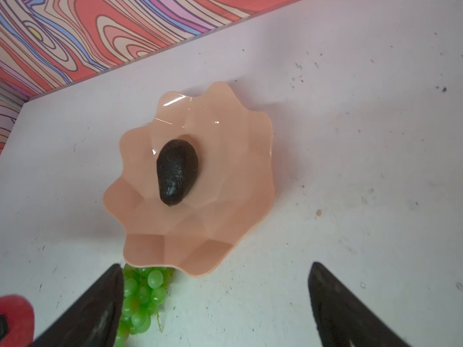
> What's the forward offset of the wide peach-coloured faceted fruit bowl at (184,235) from the fingertips along the tool axis (centimetres)? Format: JSON
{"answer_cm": 15.4}
> How far left or right should I steer the arm to line up with the wide peach-coloured faceted fruit bowl (centimetres)? Format: JSON Use signs: + is right.
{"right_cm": -3.6}
